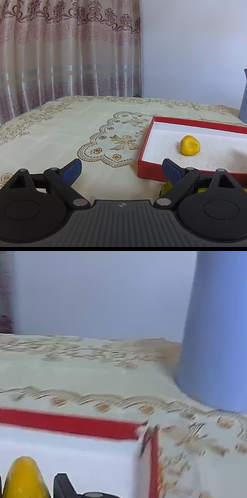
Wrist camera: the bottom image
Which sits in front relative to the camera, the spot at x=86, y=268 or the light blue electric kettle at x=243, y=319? light blue electric kettle at x=243, y=319
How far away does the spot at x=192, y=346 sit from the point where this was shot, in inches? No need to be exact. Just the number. 17
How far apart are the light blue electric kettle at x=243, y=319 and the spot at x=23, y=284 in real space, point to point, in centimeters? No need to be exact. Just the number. 112
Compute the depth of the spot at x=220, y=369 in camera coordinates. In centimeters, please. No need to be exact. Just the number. 41
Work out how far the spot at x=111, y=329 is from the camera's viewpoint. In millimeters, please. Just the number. 1236
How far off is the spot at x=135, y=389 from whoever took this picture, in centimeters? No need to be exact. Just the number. 44
